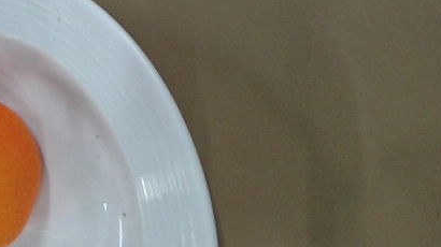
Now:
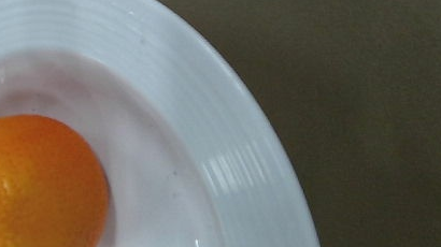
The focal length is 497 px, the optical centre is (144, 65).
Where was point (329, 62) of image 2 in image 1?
[170, 44]
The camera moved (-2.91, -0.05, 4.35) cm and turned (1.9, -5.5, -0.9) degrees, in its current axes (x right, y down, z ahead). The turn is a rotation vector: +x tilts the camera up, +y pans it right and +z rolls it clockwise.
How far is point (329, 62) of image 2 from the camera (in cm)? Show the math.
In image 1: (170, 44)
Lens distortion: small
Corrected for the turn = (170, 44) rotated by (-1.9, 5.5, 0.9) degrees = (218, 61)
Shift in x = 218 - 329 = -111 px
Pixels from centre = 218 - 144 = 74 px
Depth = (focal length * move right - pixels from centre * move ahead) / shift = (497 * (-2.91) - 74 * 4.35) / (-111) = (-1446.27 - 321.9) / (-111) = -1768.17 / (-111) = 15.9 cm
